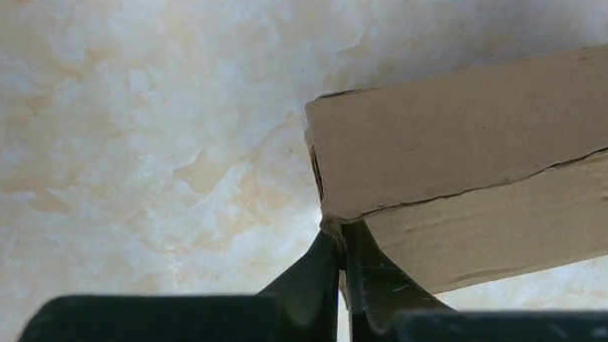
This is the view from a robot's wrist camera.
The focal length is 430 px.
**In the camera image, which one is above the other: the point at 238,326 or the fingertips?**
In the camera image, the fingertips are above the point at 238,326.

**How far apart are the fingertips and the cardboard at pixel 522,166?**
The fingertips are 6.4 centimetres from the cardboard at pixel 522,166.

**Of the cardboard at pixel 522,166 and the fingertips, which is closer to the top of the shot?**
The cardboard at pixel 522,166 is closer to the top edge than the fingertips.

